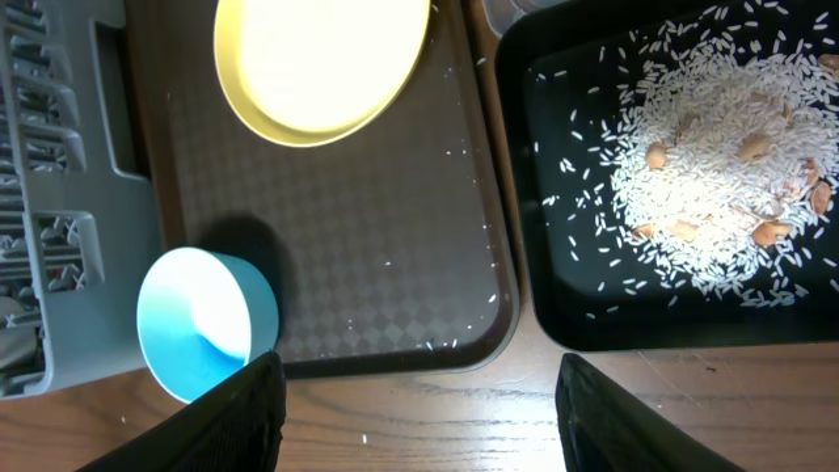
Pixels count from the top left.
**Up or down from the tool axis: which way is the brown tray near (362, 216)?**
Down.

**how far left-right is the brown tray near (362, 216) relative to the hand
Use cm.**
Left: 4.0 cm.

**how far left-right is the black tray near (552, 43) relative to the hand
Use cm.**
Right: 8.0 cm.

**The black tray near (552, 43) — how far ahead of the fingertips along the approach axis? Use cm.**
20.6 cm.

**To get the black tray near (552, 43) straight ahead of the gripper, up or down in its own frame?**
Up.

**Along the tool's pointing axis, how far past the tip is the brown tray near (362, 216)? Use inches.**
8.6 in.

